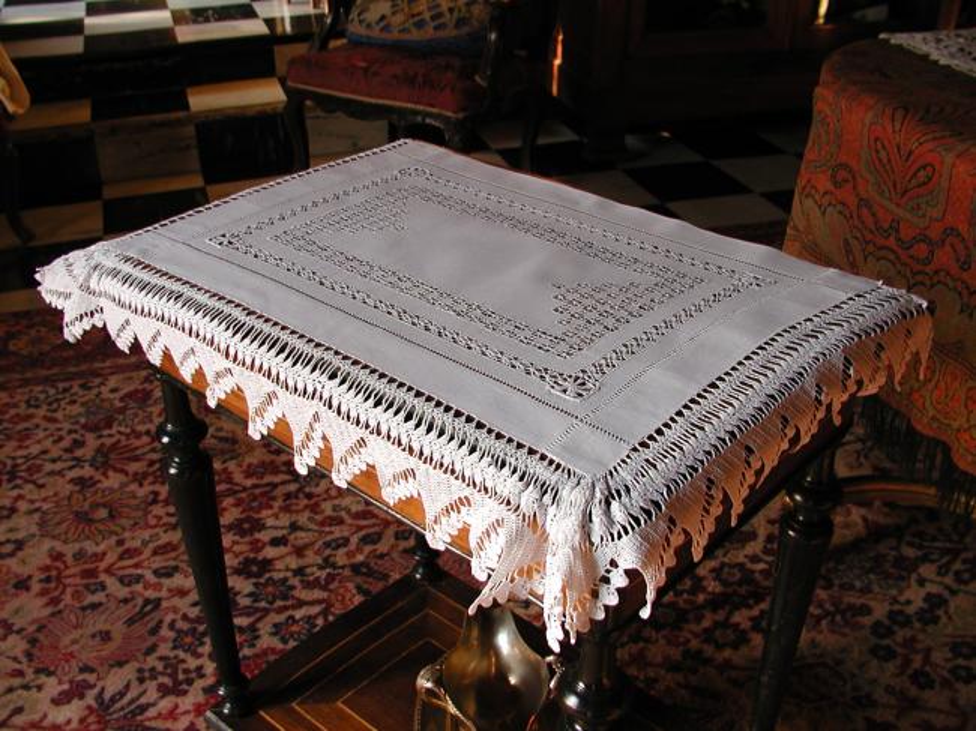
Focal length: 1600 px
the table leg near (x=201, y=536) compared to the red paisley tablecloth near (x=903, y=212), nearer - the table leg
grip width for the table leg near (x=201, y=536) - 4 cm
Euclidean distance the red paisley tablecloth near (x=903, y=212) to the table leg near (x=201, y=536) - 105 cm
